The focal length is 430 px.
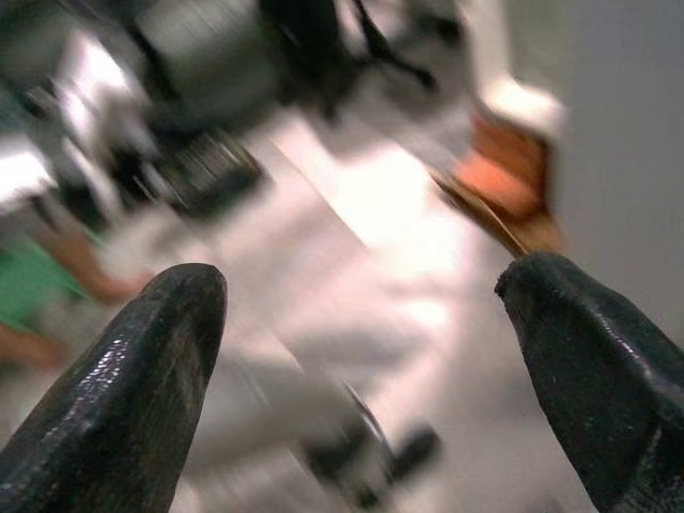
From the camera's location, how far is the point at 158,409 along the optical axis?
0.067 m

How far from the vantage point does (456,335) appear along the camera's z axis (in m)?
0.908

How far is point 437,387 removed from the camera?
0.863m

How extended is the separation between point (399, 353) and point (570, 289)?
2.889ft

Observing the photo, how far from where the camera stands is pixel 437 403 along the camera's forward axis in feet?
2.780

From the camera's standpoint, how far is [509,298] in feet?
0.322

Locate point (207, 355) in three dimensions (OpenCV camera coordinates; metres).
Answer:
(-0.028, 0.021, 0.089)

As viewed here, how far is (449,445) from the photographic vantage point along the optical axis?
2.627 ft

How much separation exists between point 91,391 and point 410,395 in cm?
87.2

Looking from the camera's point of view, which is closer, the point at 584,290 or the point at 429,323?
the point at 584,290

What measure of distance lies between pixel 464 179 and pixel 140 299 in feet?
3.470

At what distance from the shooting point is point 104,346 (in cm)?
6.6

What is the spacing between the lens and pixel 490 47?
2.816 ft

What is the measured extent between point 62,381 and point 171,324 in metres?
0.017

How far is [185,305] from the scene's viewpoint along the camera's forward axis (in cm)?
7.8

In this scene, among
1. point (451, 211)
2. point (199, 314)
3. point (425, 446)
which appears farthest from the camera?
point (451, 211)

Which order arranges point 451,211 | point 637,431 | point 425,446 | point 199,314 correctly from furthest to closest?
point 451,211
point 425,446
point 199,314
point 637,431

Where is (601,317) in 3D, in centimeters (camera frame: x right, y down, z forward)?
(4.2, 1.0, 7.0)

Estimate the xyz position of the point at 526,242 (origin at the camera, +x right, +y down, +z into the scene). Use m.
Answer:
(0.409, -0.027, 0.951)

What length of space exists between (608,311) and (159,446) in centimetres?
7.6

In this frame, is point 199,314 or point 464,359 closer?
point 199,314

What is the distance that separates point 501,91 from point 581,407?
0.969 metres

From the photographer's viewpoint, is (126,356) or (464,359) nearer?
(126,356)
